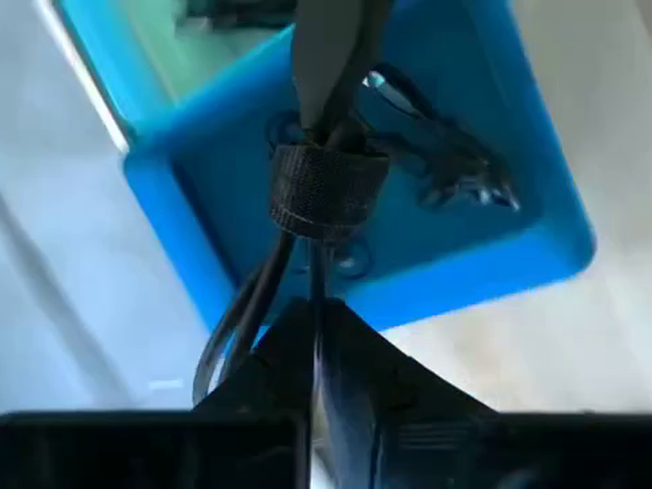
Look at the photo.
toward the blue bin located at (459, 256), the camera-relative depth direction for the velcro wrap located at (326, 182): farther
Vertical direction in the photo, the blue bin located at (459, 256) to the velcro wrap located at (326, 182): up.
If the velcro wrap located at (326, 182) were picked up and set down at the blue bin located at (459, 256), it would have traveled across the image to the right.
